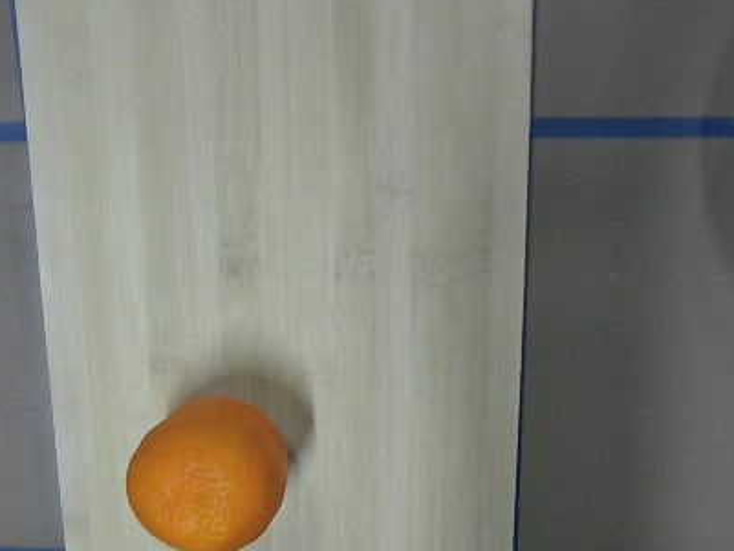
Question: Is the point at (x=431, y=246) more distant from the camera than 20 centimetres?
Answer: yes

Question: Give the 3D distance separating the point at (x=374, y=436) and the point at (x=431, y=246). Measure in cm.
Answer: 10.3 centimetres

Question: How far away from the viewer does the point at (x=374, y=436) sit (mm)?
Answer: 430 millimetres

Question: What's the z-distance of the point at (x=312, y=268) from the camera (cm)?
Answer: 41.3 centimetres

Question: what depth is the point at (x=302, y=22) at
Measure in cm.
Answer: 39.0 centimetres

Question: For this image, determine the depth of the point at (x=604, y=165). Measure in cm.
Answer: 41.3 centimetres

